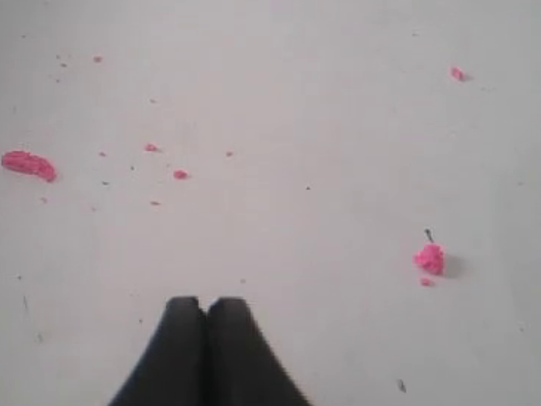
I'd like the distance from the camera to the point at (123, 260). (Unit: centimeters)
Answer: I'd estimate 28cm.
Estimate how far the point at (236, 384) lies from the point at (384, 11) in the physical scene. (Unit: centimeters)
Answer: It's about 39cm.
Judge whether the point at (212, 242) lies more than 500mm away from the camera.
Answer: No
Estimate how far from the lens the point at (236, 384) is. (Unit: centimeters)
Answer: The camera is 9cm from the point at (236, 384).
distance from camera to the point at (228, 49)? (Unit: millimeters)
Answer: Around 397mm.
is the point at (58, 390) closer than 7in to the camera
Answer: No
